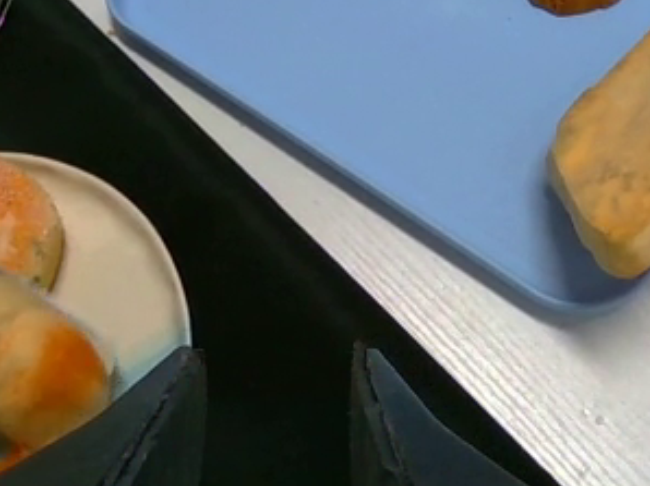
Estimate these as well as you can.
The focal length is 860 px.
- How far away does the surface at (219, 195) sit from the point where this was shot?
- 37.8 centimetres
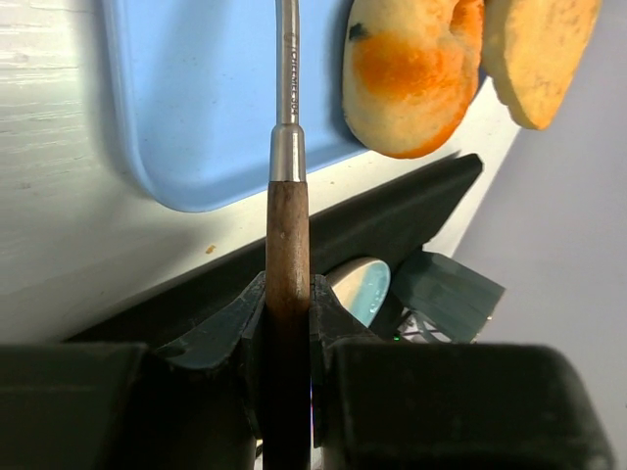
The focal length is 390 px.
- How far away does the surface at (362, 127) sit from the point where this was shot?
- 18.7 centimetres
